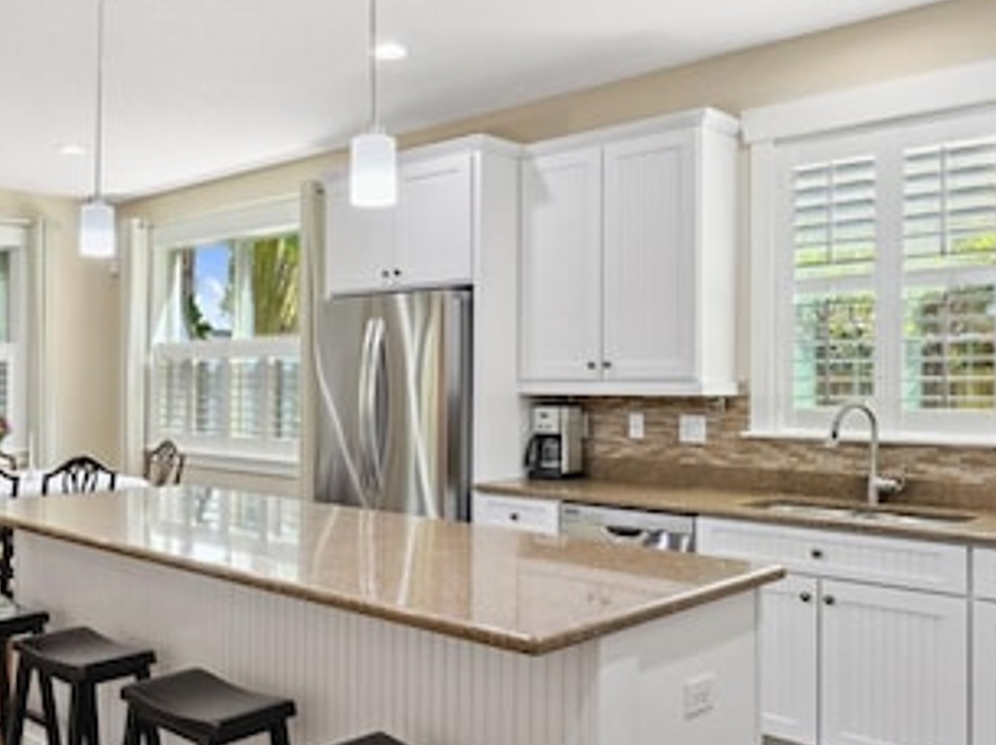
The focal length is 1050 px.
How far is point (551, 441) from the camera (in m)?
4.836
